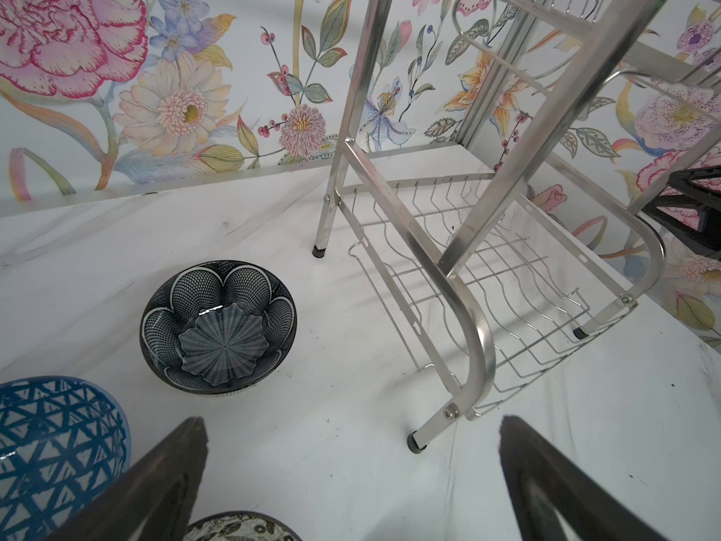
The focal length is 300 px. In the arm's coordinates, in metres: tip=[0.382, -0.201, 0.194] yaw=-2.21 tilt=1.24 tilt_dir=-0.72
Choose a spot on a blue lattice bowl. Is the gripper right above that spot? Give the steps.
Blue lattice bowl: pixel (19, 449)
Going straight down, the gripper lands at: (290, 518)
Gap right in the image ≈ -0.180 m
Gap up in the image ≈ 0.028 m
Image right, in the arm's axes = (cos(yaw), sin(yaw)) = (cos(-2.21), sin(-2.21)) = (-0.597, -0.803)
Image up, in the arm's axes = (-sin(yaw), cos(yaw)) = (0.803, -0.597)
Move = gap right × image right + gap up × image up = -0.180 × (-0.597, -0.803) + 0.028 × (0.803, -0.597) = (0.130, 0.128) m
Goal = tip + move = (0.382, -0.201) + (0.130, 0.128) = (0.512, -0.073) m
Distance to move = √(0.130² + 0.128²) = 0.182 m
Lined up (within 0.02 m)? 0.182 ≥ 0.02, so no
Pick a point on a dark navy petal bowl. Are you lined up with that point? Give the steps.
Dark navy petal bowl: pixel (217, 327)
Going straight down, the gripper lands at: (290, 518)
Gap right in the image ≈ -0.086 m
Gap up in the image ≈ 0.128 m
Image right, in the arm's axes = (cos(yaw), sin(yaw)) = (cos(-2.21), sin(-2.21)) = (-0.597, -0.803)
Image up, in the arm's axes = (-sin(yaw), cos(yaw)) = (0.803, -0.597)
Move = gap right × image right + gap up × image up = -0.086 × (-0.597, -0.803) + 0.128 × (0.803, -0.597) = (0.154, -0.007) m
Goal = tip + move = (0.382, -0.201) + (0.154, -0.007) = (0.536, -0.208) m
Distance to move = √(0.154² + (-0.007)²) = 0.154 m
Lined up (within 0.02 m)? 0.154 ≥ 0.02, so no
